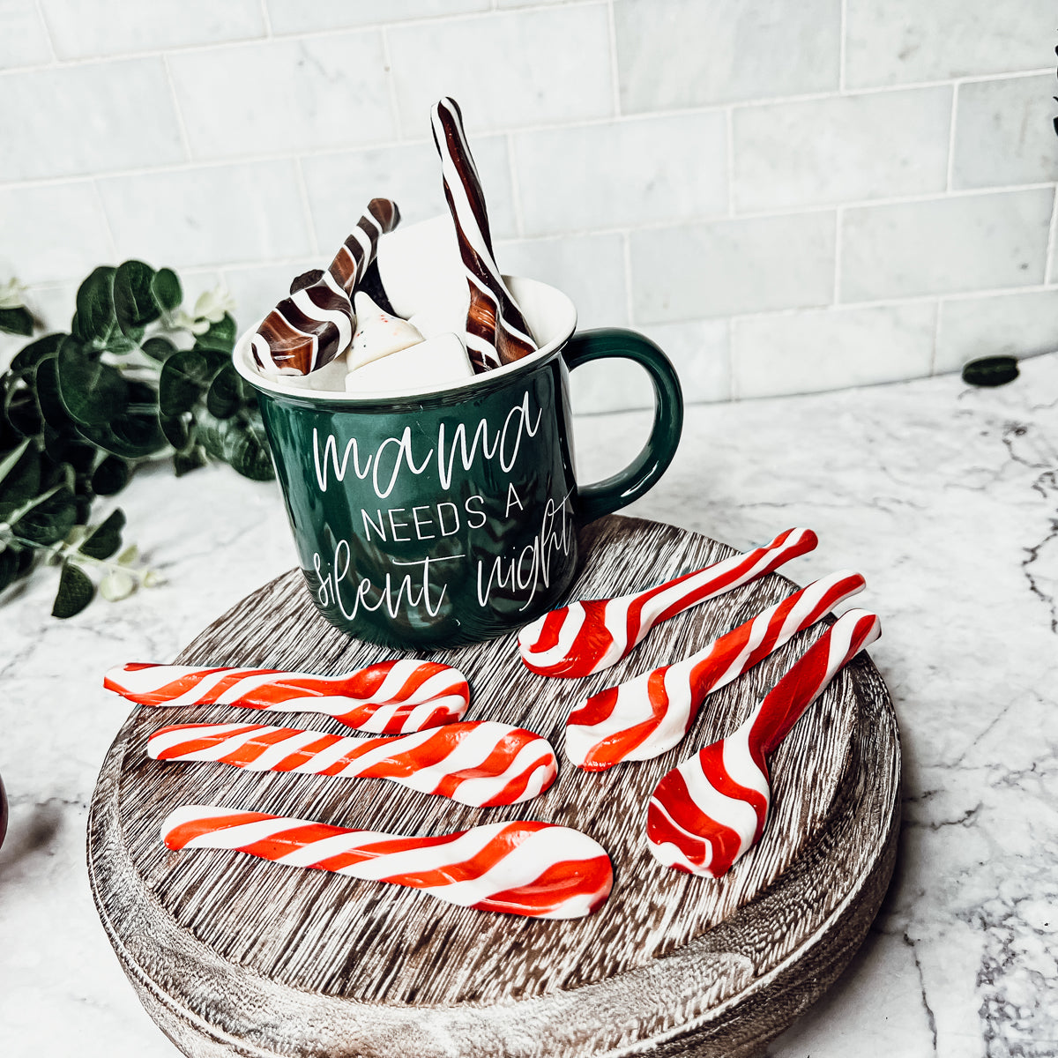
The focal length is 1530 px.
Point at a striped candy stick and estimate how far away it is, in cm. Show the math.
Position in the image: (422, 862)
Endpoints: (162, 824), (613, 882)
Apparent span = √((613 − 162)² + (882 − 824)²) = 455 px
Physical span ≈ 10.5 cm
Distance from the camera = focal length × physical span ÷ apparent span = 1530 × 10.5 ÷ 455 = 35.3 cm
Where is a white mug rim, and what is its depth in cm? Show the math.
Position in the image: (361, 398)
Endpoints: (254, 386), (575, 326)
Apparent span = √((575 − 254)² + (386 − 326)²) = 327 px
Physical span ≈ 8.6 cm
Distance from the camera = focal length × physical span ÷ apparent span = 1530 × 8.6 ÷ 327 = 40.2 cm
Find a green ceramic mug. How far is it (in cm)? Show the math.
Position in the image: (453, 483)
Endpoints: (297, 550), (678, 388)
Apparent span = √((678 − 297)² + (550 − 388)²) = 414 px
Physical span ≈ 11.1 cm
Distance from the camera = focal length × physical span ÷ apparent span = 1530 × 11.1 ÷ 414 = 41.0 cm
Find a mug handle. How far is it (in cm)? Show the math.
Position in the image: (659, 430)
Endpoints: (629, 502), (631, 331)
Apparent span = √((631 − 629)² + (502 − 331)²) = 171 px
Physical span ≈ 5.0 cm
Distance from the camera = focal length × physical span ÷ apparent span = 1530 × 5.0 ÷ 171 = 44.7 cm
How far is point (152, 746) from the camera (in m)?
0.393
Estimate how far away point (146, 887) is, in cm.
35.7
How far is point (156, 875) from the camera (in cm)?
36.0
